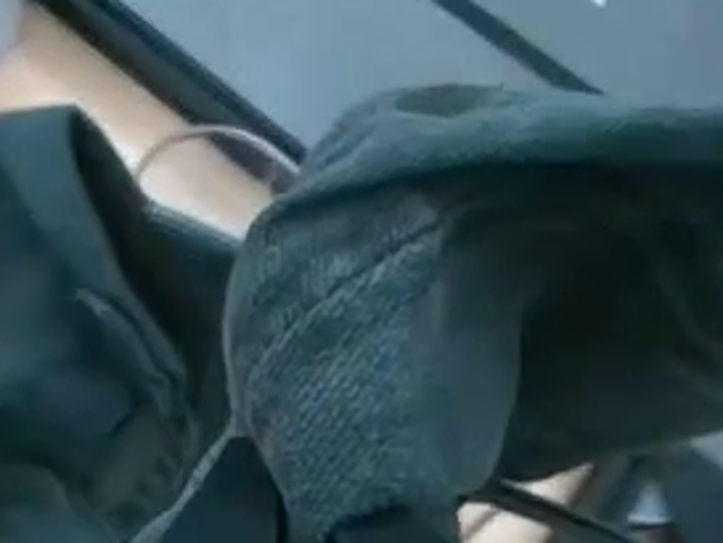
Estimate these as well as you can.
point column 658, row 493 range from camera (centimetres): 40.6
line length point column 319, row 541 to point column 258, row 252 (centimetres): 3.5
point column 1, row 101 camera range (centimetres): 41.0
